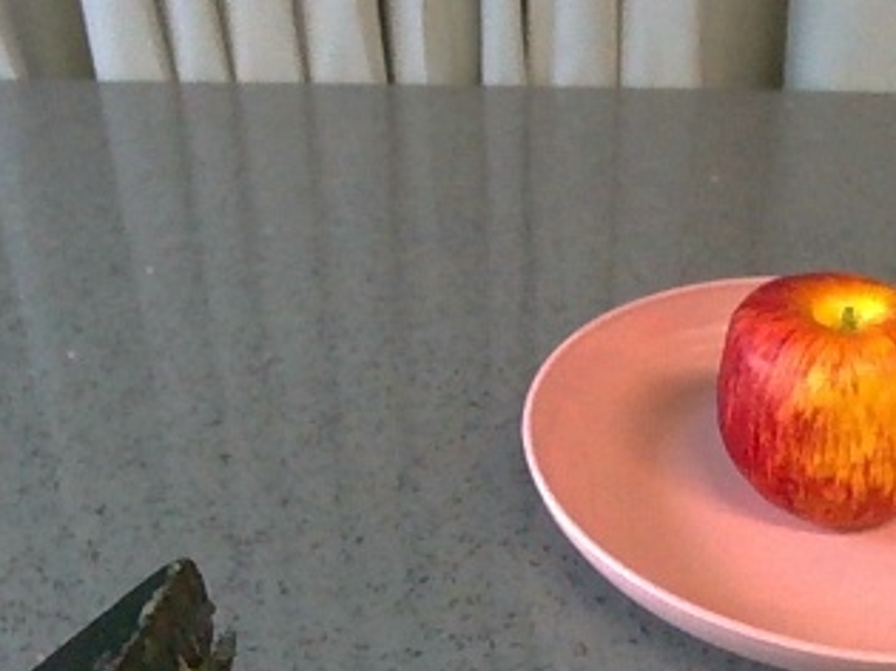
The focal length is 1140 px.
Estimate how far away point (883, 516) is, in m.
0.33
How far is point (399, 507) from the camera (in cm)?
35.3
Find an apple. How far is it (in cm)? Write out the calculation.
Position in the image: (843, 396)
Opposite edges: (820, 524), (855, 277)
Size in pixels = sqrt((855 - 820)**2 + (524 - 277)**2) = 249 px
Real size ~ 7.3 cm
Distance = focal length * real size / size in pixels = 1140 * 7.3 / 249 = 33.4 cm
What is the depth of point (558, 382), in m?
0.37
